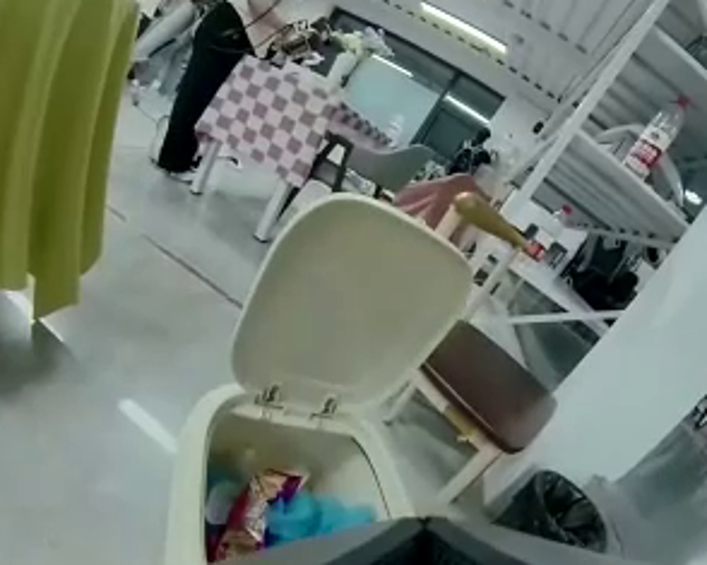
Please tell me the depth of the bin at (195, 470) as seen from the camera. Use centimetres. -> 26.4 centimetres.
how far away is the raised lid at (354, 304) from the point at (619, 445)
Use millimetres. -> 937 millimetres.
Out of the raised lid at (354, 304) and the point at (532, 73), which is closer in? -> The raised lid at (354, 304).
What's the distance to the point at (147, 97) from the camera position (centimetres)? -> 363.2 centimetres.
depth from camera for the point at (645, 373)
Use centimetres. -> 76.1 centimetres.
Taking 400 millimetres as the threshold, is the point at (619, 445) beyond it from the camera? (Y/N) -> Y.
